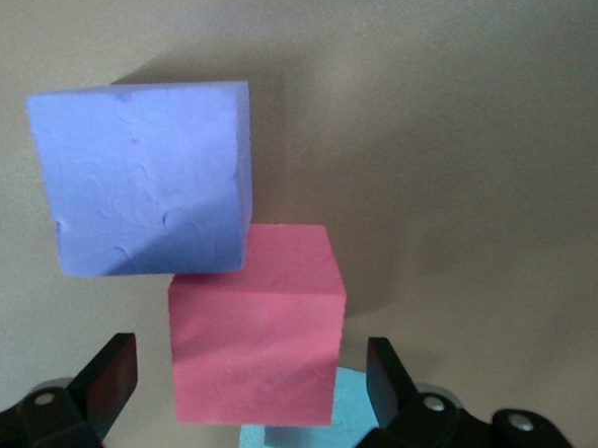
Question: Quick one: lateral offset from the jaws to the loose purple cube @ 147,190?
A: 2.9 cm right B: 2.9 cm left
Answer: B

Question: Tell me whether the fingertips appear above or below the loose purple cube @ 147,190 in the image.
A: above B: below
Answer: B

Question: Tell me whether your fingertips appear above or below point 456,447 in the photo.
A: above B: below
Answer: A

